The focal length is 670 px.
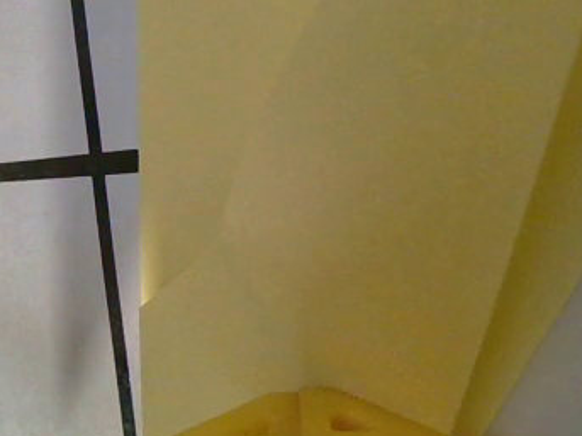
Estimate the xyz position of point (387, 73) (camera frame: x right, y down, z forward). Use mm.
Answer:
(11, -16, 74)

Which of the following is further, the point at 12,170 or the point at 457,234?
the point at 12,170

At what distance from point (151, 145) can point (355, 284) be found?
44mm

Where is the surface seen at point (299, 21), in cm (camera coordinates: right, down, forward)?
(0.1, -2.5, 8.2)

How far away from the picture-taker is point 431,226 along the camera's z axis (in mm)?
75

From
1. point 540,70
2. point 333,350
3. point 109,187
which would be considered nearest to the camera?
point 540,70

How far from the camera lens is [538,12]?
64 millimetres

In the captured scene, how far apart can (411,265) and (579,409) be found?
2.3 centimetres

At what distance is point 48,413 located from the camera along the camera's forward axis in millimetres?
143

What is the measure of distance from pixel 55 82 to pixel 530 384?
96 mm

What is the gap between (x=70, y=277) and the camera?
0.130 m

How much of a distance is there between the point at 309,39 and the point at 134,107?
41mm

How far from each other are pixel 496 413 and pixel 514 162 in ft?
0.098

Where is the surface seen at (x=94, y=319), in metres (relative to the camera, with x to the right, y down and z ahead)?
(-0.037, 0.019, 0.127)

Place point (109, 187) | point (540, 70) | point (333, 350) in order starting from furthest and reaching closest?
1. point (109, 187)
2. point (333, 350)
3. point (540, 70)

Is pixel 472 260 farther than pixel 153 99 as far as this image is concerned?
No

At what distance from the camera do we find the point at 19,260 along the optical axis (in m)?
0.141

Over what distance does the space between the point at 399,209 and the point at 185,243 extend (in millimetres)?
40

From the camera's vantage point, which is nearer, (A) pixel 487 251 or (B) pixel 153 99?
(A) pixel 487 251

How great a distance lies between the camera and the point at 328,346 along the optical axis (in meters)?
0.087

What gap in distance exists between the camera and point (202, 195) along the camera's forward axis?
9.9 centimetres

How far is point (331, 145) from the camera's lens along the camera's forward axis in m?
0.081

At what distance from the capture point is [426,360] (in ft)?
0.259
